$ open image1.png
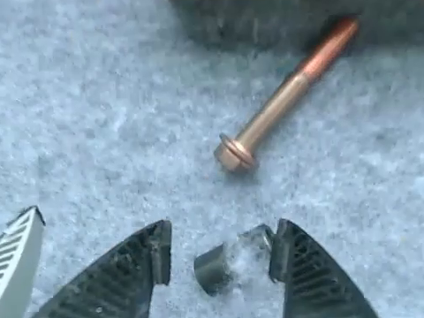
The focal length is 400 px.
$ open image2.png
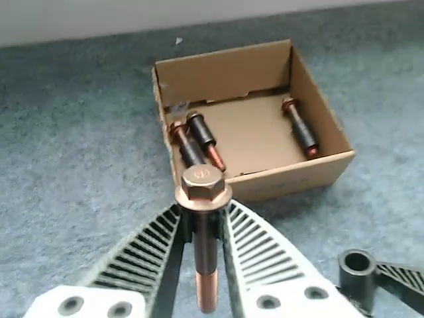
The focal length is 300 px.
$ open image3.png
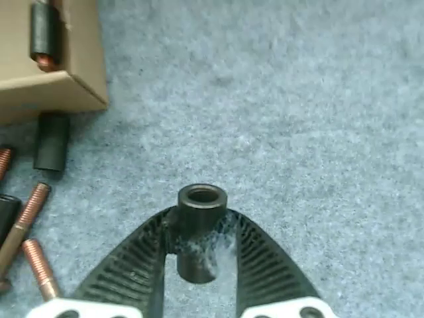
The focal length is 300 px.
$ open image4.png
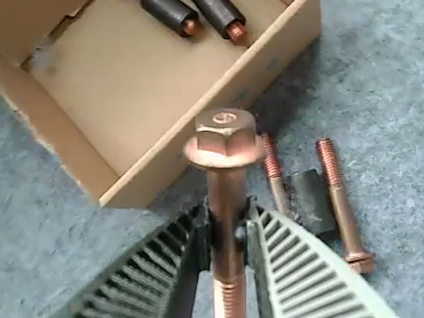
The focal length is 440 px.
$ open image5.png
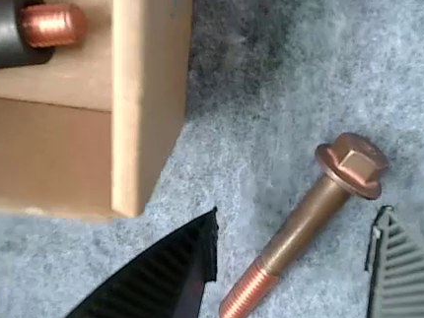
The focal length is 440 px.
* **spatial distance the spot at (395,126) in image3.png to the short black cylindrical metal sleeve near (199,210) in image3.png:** 16.0 centimetres.
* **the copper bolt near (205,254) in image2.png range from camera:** 12.6 centimetres.
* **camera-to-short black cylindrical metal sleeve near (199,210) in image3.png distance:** 10.4 centimetres.
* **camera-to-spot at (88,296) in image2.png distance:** 7.4 centimetres.
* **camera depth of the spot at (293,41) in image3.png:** 20.5 centimetres.
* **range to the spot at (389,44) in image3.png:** 20.4 centimetres.
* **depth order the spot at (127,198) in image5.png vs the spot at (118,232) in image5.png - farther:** The spot at (118,232) in image5.png.
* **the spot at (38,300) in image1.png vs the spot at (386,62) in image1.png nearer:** The spot at (386,62) in image1.png.
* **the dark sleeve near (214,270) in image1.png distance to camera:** 16.1 centimetres.
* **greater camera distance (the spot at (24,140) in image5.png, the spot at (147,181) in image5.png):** The spot at (24,140) in image5.png.
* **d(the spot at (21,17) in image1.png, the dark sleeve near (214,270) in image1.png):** 15.2 centimetres.
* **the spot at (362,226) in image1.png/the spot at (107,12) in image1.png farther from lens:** The spot at (107,12) in image1.png.
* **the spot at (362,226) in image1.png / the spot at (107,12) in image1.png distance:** 14.4 centimetres.
